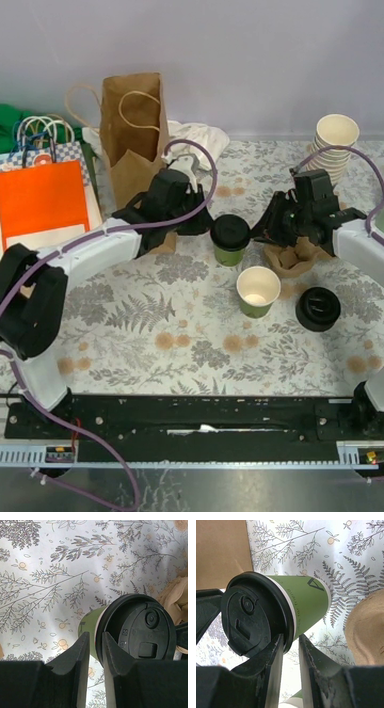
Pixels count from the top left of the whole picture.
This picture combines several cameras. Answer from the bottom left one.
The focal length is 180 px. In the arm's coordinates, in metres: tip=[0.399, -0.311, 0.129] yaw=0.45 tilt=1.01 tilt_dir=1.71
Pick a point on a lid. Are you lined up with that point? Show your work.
Lid: pixel (138, 629)
Where the gripper would land, going straight down: (62, 628)
Error right in the picture ≈ 0.036 m
Error up in the picture ≈ 0.003 m
Picture right, in the arm's axes = (cos(yaw), sin(yaw)) = (cos(0.45), sin(0.45)) = (0.900, 0.435)
Picture up, in the arm's axes = (-sin(yaw), cos(yaw)) = (-0.435, 0.900)
Move = error right * picture right + error up * picture up = 0.036 * (0.900, 0.435) + 0.003 * (-0.435, 0.900) = (0.031, 0.018) m
Goal = tip + move = (0.399, -0.311) + (0.031, 0.018) = (0.430, -0.293) m
Length of the move = sqrt(0.031^2 + 0.018^2) = 0.036 m
Lined up (within 0.02 m)? 0.036 >= 0.02, so no
